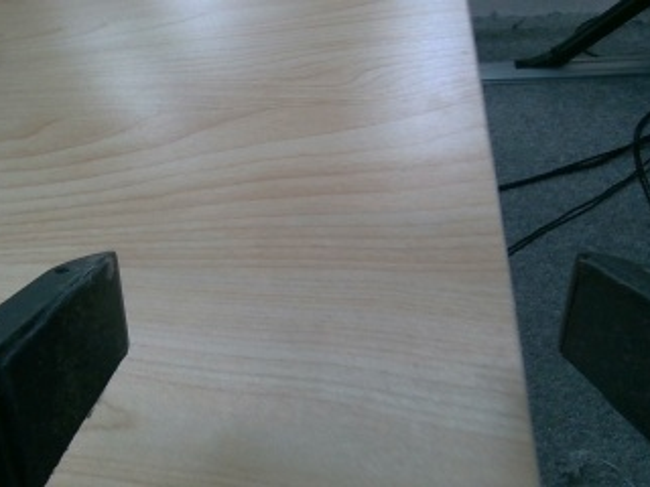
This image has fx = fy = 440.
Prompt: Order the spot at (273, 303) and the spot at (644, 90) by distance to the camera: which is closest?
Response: The spot at (273, 303)

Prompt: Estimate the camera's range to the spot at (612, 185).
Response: 0.962 meters

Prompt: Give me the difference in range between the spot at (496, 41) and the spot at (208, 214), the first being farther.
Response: 1.138 meters

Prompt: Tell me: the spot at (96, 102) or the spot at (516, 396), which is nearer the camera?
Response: The spot at (516, 396)

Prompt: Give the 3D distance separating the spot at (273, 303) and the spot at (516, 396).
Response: 0.069 meters

